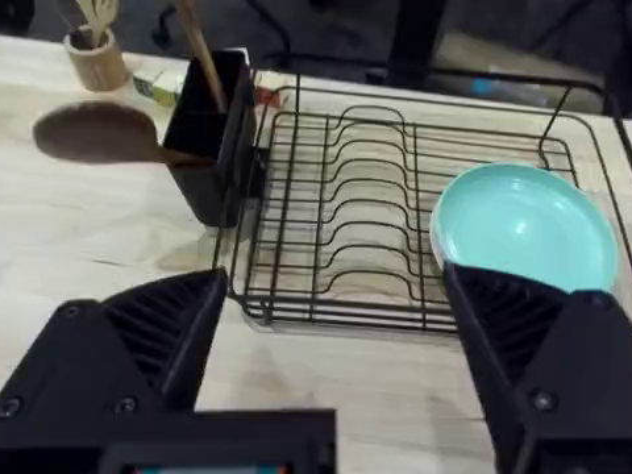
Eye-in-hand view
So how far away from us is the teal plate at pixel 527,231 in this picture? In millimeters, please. The depth is 488 millimeters.
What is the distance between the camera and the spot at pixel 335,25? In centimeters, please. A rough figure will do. Somewhere near 211 centimeters.
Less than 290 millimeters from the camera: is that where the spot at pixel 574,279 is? no
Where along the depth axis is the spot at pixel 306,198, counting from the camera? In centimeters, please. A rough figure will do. About 55 centimeters from the camera.
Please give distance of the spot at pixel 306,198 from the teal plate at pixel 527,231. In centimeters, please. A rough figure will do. 24 centimeters
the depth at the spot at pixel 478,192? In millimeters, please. Maybe 503 millimeters.
